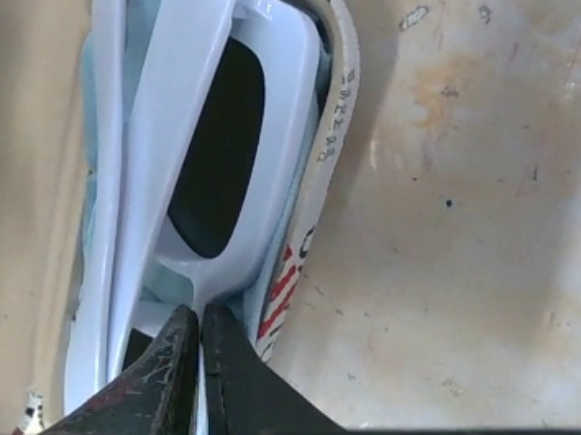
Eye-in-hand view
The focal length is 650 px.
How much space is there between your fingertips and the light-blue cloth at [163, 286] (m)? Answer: 0.013m.
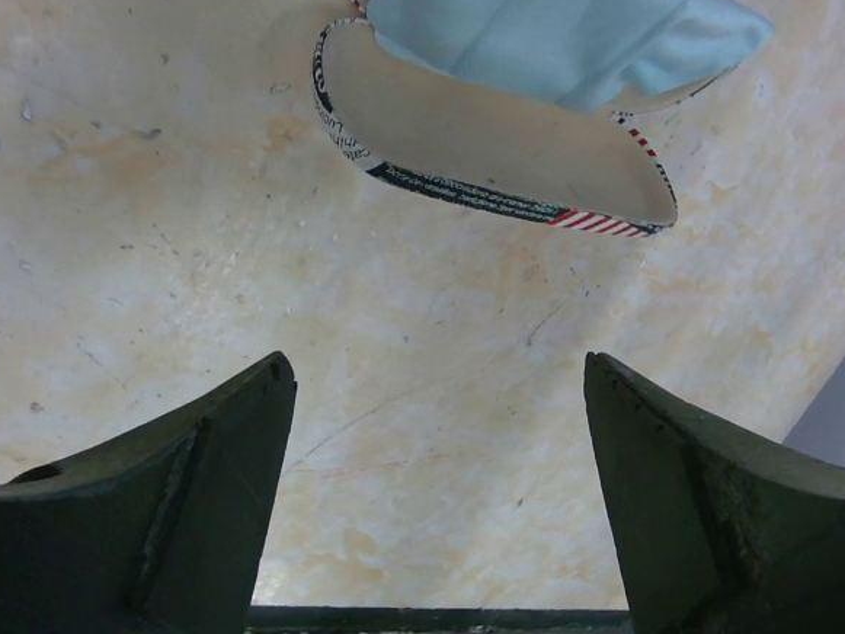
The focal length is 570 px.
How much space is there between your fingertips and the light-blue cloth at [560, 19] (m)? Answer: 0.118m.
